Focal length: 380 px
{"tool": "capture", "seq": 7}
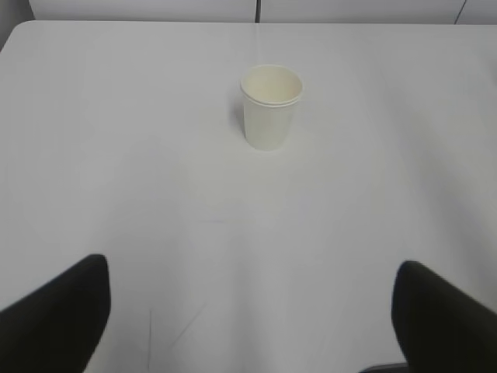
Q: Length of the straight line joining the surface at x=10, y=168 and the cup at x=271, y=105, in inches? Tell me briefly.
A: They're about 11.7 inches apart.
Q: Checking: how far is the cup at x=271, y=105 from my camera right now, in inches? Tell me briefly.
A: It's 15.8 inches away.
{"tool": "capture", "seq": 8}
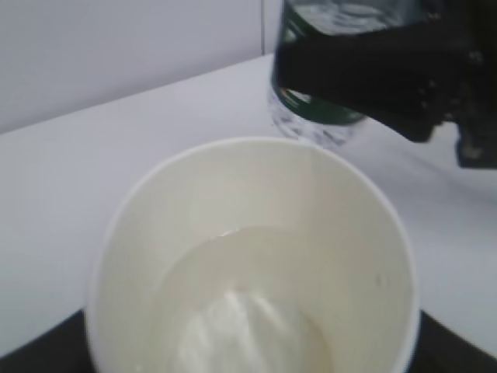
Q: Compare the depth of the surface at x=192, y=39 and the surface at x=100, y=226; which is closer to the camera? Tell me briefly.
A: the surface at x=100, y=226
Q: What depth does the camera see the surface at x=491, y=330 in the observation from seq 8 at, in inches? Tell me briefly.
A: It's roughly 8.0 inches from the lens.
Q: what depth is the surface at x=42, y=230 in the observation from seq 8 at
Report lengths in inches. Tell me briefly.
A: Close to 10.5 inches.
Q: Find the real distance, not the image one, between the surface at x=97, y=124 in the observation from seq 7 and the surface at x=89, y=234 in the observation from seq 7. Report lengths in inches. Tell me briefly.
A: Around 6.4 inches.
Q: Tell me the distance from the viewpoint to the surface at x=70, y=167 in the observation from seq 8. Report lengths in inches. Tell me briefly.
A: The surface at x=70, y=167 in the observation from seq 8 sits about 12.7 inches away.
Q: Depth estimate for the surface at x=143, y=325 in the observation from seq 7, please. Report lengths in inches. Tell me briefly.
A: It's roughly 12.8 inches from the lens.
